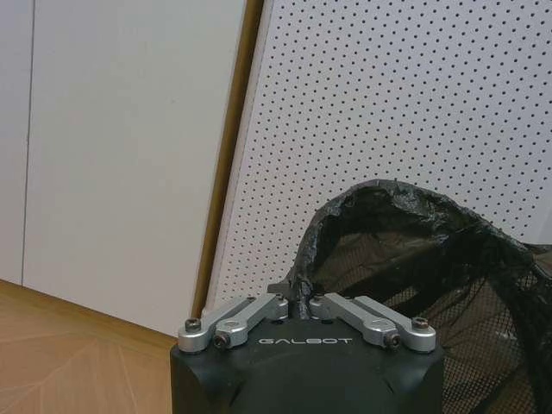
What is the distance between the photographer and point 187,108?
608mm

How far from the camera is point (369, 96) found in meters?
0.563

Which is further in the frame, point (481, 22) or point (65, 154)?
point (65, 154)

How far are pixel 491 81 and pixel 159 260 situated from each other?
662 mm

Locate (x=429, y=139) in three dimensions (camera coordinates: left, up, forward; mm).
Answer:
(-246, 119, 556)

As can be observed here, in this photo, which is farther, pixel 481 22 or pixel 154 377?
pixel 154 377

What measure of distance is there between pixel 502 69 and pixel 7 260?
1.026m

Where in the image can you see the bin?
[414,249]

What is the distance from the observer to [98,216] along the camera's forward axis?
26.92 inches

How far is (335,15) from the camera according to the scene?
55.1 centimetres

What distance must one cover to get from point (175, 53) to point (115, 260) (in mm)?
424

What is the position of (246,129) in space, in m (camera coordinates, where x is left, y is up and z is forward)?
(0.061, 0.150, 0.620)

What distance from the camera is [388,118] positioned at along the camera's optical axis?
0.564 meters

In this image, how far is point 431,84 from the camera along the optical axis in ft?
1.774

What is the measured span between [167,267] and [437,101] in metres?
0.576

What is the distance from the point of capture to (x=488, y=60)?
1.702 ft

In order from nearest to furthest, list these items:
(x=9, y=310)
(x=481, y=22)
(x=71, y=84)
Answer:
1. (x=481, y=22)
2. (x=71, y=84)
3. (x=9, y=310)

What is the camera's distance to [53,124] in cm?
66.2
